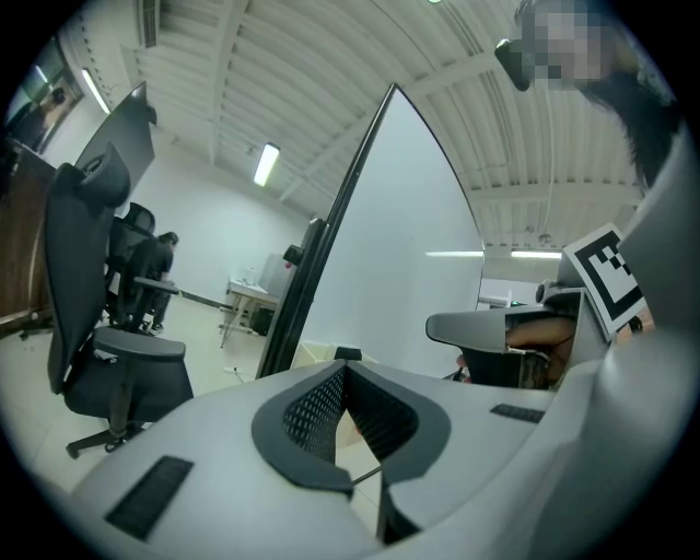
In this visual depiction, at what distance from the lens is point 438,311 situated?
28.79 inches

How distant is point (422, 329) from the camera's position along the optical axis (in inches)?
26.09

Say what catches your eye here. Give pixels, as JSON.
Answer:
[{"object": "box", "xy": [315, 353]}]

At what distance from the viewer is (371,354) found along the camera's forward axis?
472 millimetres
